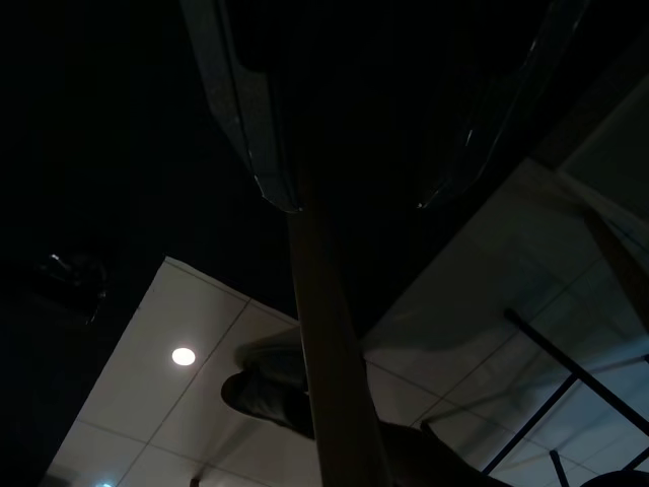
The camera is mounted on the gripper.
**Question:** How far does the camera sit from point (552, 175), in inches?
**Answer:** The camera is 30.9 in from point (552, 175).

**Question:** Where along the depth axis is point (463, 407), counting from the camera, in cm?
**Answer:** It's roughly 107.7 cm from the lens.

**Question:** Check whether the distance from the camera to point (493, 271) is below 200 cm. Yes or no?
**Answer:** yes

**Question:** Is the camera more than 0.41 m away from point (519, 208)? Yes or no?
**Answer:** yes

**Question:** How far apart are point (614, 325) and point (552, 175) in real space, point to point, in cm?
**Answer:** roughly 43.5 cm

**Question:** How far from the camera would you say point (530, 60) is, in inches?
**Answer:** Estimated at 2.5 in.

